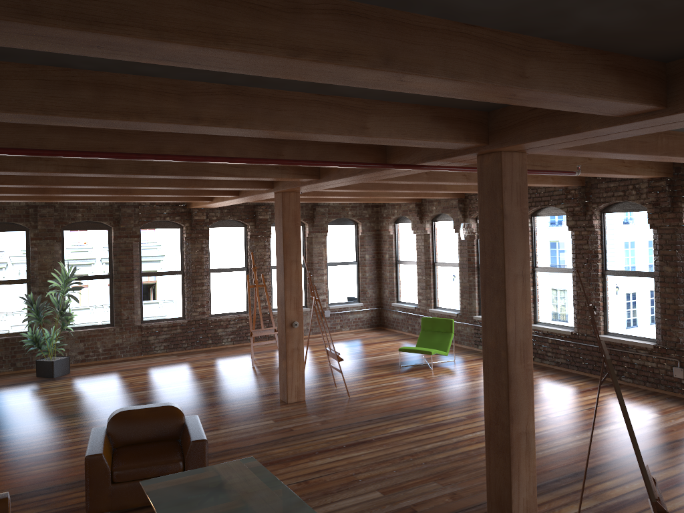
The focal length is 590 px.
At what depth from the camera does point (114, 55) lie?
2.17 m

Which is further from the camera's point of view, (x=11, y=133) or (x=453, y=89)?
(x=11, y=133)

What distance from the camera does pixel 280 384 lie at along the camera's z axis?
28.8 feet

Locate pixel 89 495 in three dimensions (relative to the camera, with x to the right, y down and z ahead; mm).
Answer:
(-2213, 2336, 5180)

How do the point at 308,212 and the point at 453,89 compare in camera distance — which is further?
the point at 308,212

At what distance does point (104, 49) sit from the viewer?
2.10 m

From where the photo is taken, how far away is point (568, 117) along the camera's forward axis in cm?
405

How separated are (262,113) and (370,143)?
1.00m

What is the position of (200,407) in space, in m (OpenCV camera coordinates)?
(-2.04, 2.57, 8.55)

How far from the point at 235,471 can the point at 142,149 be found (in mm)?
2710

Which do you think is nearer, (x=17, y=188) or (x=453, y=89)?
(x=453, y=89)

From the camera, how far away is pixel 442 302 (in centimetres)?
1325

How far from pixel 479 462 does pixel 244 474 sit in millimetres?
2748

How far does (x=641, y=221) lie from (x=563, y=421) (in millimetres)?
3516

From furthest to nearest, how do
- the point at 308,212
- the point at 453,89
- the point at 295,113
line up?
the point at 308,212 → the point at 295,113 → the point at 453,89

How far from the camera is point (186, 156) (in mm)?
4343

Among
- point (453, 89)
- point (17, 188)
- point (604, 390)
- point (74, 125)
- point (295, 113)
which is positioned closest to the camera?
point (453, 89)

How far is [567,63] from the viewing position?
3.03 metres

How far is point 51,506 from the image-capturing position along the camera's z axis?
5470 millimetres

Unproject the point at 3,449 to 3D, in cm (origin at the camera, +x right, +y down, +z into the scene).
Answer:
(-402, 261, 703)

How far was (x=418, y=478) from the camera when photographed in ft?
19.3

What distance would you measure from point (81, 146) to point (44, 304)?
7.33 meters

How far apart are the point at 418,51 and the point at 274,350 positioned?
10.8 m
